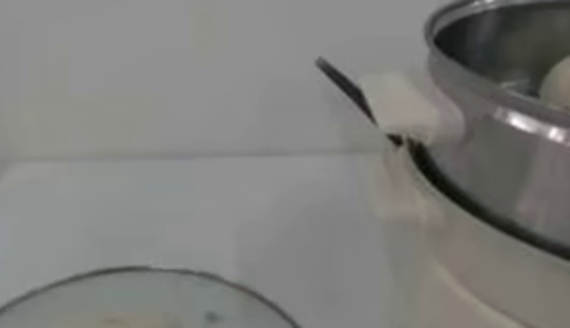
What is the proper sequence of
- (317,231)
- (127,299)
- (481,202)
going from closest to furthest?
1. (481,202)
2. (127,299)
3. (317,231)

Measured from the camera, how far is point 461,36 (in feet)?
1.571

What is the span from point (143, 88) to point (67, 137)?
4.19 inches

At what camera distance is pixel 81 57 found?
0.671m

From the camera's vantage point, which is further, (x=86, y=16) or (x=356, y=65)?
(x=356, y=65)

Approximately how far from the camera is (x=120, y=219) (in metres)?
0.617

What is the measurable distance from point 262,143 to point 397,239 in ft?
0.667

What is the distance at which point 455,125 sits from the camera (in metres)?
0.380

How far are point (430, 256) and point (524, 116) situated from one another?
137 mm

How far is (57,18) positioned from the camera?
2.135 feet

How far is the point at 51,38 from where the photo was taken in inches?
25.91

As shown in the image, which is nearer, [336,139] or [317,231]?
[317,231]

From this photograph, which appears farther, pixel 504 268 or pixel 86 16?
pixel 86 16

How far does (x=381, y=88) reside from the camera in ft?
1.385

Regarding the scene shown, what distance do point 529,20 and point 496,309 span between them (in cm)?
23.1

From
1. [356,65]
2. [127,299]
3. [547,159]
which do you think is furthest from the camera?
[356,65]

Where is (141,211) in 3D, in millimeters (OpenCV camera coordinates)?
(-145, 48, 633)

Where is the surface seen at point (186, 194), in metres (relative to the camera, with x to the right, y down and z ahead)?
(-0.104, 0.032, 0.667)

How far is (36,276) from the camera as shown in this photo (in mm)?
533

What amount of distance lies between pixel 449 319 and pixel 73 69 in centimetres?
46.1

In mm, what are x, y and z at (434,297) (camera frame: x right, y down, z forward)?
(100, 91, 449)

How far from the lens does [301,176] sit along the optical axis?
2.321 ft

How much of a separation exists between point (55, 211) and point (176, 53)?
8.23 inches
